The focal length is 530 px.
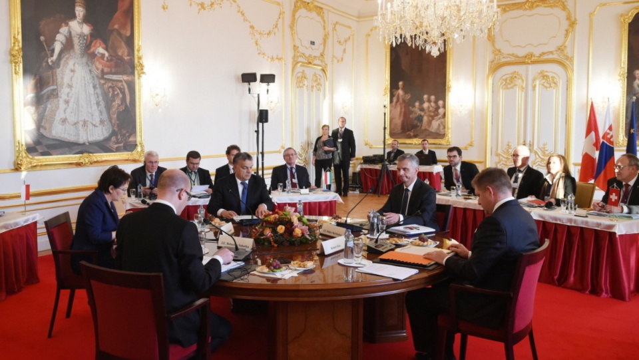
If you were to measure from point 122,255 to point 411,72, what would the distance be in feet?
35.0

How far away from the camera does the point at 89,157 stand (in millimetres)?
7105

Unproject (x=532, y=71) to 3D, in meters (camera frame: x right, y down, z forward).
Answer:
(4.40, -2.24, 11.05)

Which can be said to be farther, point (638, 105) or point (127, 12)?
point (638, 105)

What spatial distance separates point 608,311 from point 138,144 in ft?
20.5

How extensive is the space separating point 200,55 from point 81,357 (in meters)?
6.11

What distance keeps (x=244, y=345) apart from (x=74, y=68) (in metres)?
4.79

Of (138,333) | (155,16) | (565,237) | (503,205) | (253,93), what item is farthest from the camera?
(253,93)

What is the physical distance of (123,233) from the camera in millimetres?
2801

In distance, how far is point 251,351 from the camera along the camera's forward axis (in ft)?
12.2

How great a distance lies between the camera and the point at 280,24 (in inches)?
412

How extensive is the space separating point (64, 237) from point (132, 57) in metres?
4.29

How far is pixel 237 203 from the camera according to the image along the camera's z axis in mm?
5293

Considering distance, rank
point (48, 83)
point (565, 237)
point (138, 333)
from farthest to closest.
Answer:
1. point (48, 83)
2. point (565, 237)
3. point (138, 333)

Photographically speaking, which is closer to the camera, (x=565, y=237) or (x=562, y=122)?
(x=565, y=237)

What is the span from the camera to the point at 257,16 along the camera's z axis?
9.88 m

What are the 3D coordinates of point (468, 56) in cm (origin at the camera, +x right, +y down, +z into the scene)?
(328, -272, 1174)

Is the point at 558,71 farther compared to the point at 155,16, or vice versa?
the point at 558,71

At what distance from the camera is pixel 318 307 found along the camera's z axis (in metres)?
3.03

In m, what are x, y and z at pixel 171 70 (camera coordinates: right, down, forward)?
(-2.30, -1.70, 8.29)

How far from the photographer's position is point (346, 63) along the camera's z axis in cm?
1273

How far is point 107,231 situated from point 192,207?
2.26 m

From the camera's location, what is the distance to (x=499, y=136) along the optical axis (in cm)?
1148
